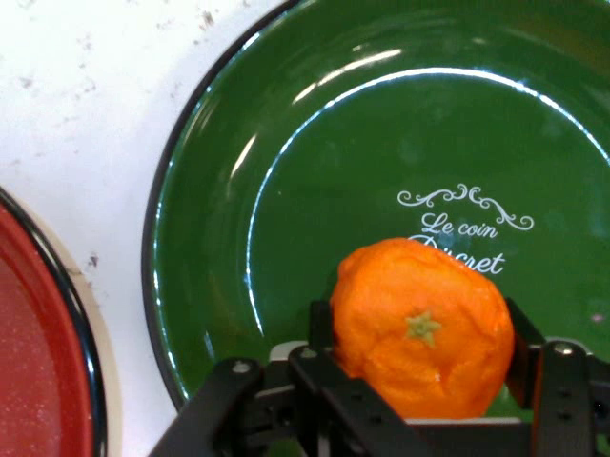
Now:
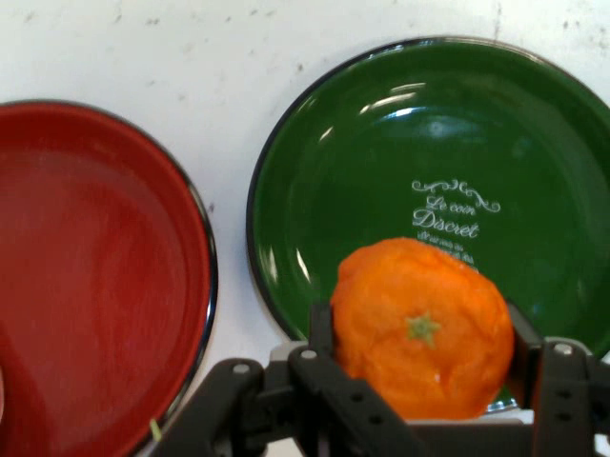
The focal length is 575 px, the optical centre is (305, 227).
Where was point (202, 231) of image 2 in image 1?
[67, 320]
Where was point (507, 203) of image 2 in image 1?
[543, 214]
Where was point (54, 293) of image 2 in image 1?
out of view
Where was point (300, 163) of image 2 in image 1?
[223, 179]
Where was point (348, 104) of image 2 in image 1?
[289, 77]
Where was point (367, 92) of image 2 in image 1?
[317, 56]
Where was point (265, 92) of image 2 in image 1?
[158, 63]
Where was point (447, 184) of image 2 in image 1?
[451, 191]
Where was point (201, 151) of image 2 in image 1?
[65, 168]
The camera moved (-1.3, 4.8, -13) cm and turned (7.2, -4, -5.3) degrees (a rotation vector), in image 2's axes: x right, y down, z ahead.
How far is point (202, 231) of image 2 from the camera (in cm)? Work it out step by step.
In image 1: (67, 320)
Lens distortion: small
Corrected for the turn = (67, 320) rotated by (-7.2, 4, 5.3) degrees = (96, 372)
Parallax in y = 372 − 231 = 141 px
Pixels from centre = 372 − 227 = 145 px
Depth = (focal length × move down − pixels from centre × move ahead) ÷ parallax = (575 × 4.8 − 145 × (-13)) ÷ 141 = (2760 − (-1885)) ÷ 141 = 4645 ÷ 141 = 32.9 cm
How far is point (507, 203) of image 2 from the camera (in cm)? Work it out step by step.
In image 1: (543, 214)
Lens distortion: small
Corrected for the turn = (543, 214) rotated by (-7.2, 4, 5.3) degrees = (590, 312)
Parallax in y = 312 − 203 = 109 px
Pixels from centre = 312 − 227 = 85 px
Depth = (focal length × move down − pixels from centre × move ahead) ÷ parallax = (575 × 4.8 − 85 × (-13)) ÷ 109 = (2760 − (-1105)) ÷ 109 = 3865 ÷ 109 = 35.5 cm
